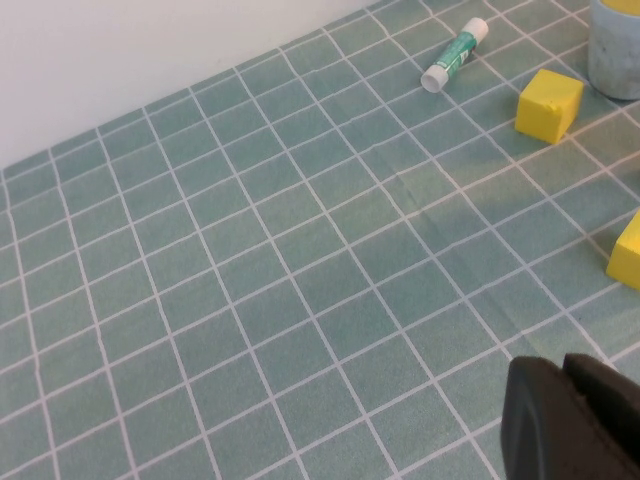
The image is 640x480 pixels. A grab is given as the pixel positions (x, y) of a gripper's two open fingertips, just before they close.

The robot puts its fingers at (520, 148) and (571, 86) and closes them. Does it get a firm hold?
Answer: No

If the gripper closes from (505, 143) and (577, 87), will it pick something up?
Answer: No

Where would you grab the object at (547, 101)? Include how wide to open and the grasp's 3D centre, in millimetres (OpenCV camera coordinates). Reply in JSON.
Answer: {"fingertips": [[513, 105], [583, 129]], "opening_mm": 57, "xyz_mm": [176, -101, 478]}

